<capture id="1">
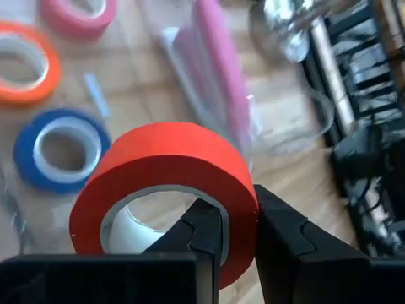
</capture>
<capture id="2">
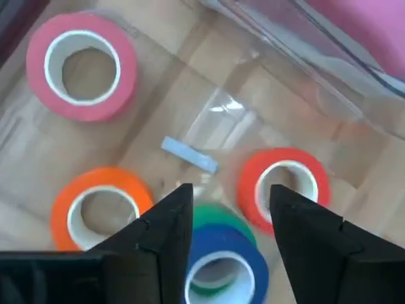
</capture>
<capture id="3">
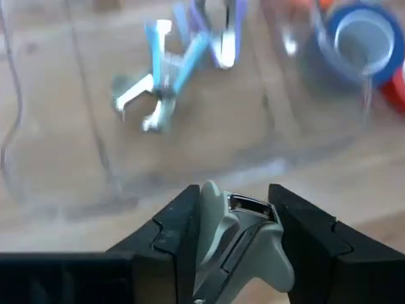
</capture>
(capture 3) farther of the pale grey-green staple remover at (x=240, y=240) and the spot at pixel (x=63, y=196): spot at pixel (x=63, y=196)
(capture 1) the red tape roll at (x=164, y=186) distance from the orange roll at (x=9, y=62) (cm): 22.1
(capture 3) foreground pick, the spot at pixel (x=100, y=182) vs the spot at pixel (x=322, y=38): spot at pixel (x=322, y=38)
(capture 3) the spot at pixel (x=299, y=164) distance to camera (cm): 22.9
